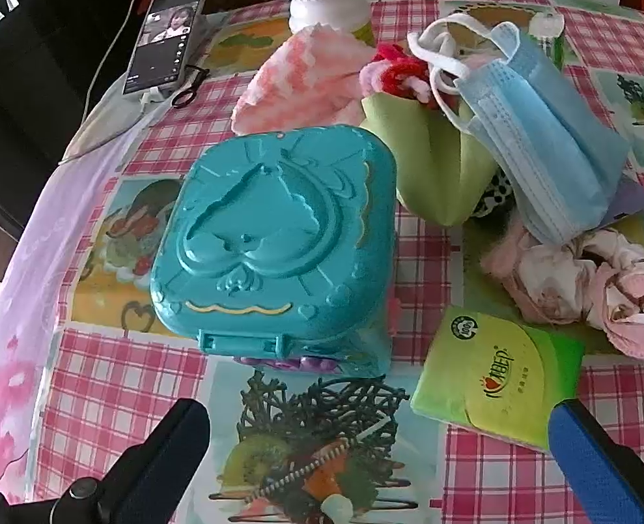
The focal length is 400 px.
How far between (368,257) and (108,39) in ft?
2.086

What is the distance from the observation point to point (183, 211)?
0.131 m

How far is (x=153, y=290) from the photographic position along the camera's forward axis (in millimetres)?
121

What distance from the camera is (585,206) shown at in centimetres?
14.3

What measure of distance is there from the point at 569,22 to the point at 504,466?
0.386 meters

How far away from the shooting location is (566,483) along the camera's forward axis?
0.121 meters

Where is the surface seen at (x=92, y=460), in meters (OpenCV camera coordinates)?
(-0.134, 0.107, 0.178)

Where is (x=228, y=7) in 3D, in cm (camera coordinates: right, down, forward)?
(-17.5, -43.9, 58.1)

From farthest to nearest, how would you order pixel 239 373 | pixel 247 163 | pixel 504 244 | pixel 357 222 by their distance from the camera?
pixel 239 373
pixel 504 244
pixel 247 163
pixel 357 222

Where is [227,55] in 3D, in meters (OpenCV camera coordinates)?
(-0.100, -0.206, 0.356)

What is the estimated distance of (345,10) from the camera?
0.729ft

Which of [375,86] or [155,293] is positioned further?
[375,86]

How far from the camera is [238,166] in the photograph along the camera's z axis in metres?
0.134

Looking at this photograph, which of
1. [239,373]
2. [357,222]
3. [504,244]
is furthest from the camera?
[239,373]

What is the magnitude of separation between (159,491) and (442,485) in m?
0.112

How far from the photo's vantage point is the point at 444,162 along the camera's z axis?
0.541 ft

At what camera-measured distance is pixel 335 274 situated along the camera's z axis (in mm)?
105

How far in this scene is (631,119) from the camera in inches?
8.12

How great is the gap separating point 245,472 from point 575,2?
19.62 inches

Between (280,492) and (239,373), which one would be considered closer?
(280,492)

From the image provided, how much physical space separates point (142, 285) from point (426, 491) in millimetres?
189

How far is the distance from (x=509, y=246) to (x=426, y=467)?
0.333 feet

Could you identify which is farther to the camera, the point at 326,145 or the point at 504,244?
the point at 504,244
